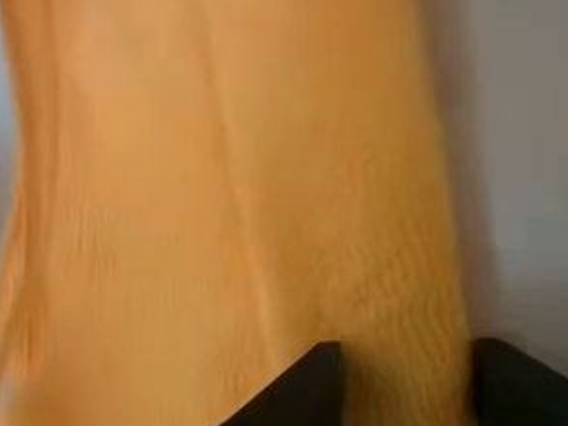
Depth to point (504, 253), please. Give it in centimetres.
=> 11.3 centimetres
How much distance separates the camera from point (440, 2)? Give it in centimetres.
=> 12.3 centimetres
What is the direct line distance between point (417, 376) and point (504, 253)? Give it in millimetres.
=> 28 millimetres
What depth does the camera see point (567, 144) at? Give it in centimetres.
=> 10.7 centimetres
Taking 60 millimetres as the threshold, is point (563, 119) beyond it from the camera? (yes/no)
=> yes
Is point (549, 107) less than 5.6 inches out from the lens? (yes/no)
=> yes
